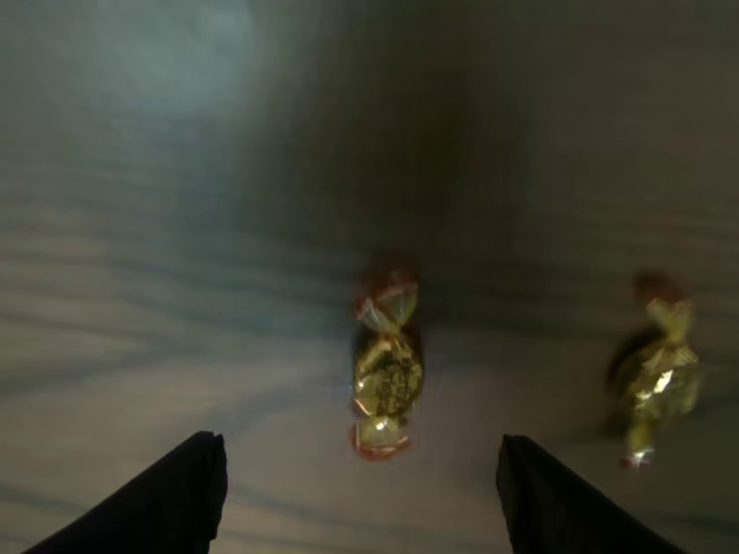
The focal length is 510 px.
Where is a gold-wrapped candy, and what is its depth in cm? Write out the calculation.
Position in the image: (659, 370)
Edges: (618, 369), (698, 369)
Size in pixels = 698 - 618 = 80 px
True size ~ 2.3 cm
Depth = focal length * true size / size in pixels = 510 * 2.3 / 80 = 14.7 cm
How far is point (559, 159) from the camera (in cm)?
12.8
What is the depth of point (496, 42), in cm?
11.8
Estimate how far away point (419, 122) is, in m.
0.124
